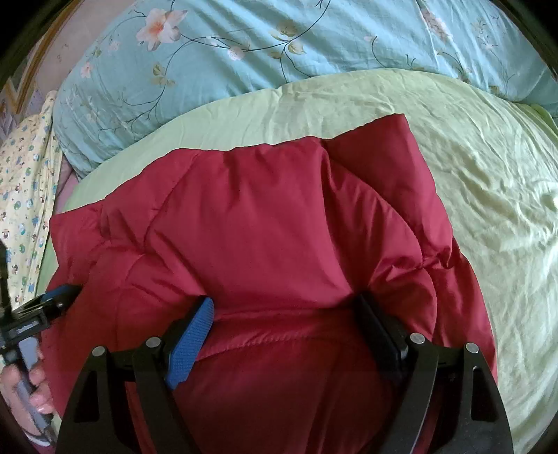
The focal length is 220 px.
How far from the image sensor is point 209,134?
0.31m

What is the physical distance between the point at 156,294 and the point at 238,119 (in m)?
0.31

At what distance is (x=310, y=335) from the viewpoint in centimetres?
9.8

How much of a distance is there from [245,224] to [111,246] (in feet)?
0.39

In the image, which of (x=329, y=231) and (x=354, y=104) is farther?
(x=354, y=104)

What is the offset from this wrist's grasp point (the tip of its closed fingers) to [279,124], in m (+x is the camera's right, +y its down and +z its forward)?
(-0.007, -0.203, 0.155)

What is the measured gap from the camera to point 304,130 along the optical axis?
0.860 ft

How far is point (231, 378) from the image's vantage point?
8.6cm

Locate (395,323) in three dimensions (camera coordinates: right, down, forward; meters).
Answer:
(0.047, 0.036, 0.076)

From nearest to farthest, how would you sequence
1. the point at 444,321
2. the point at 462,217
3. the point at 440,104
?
1. the point at 444,321
2. the point at 462,217
3. the point at 440,104

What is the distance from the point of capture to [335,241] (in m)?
0.11

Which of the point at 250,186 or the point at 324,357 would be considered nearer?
the point at 324,357

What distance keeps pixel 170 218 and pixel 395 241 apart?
127mm

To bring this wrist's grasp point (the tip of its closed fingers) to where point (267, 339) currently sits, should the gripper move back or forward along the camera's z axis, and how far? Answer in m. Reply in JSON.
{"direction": "back", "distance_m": 0.031}

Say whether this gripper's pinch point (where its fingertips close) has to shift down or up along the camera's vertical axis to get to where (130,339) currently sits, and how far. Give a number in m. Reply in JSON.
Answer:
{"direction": "down", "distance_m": 0.022}

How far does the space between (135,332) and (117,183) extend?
1.311 ft

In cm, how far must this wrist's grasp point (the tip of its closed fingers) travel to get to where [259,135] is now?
24.4

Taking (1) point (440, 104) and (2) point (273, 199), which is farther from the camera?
(1) point (440, 104)

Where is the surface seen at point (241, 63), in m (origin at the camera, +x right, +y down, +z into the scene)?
(-0.075, -0.314, 0.286)

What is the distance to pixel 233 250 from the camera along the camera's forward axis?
0.11 meters

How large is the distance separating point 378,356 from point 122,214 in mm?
181

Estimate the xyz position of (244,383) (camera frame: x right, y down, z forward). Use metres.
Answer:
(-0.018, 0.068, 0.084)

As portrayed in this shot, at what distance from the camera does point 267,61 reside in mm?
285

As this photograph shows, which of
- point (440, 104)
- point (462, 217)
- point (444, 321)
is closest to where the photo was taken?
point (444, 321)

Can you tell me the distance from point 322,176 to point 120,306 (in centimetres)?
14.8

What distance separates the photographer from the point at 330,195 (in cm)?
11.2

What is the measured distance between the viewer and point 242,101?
1.088ft
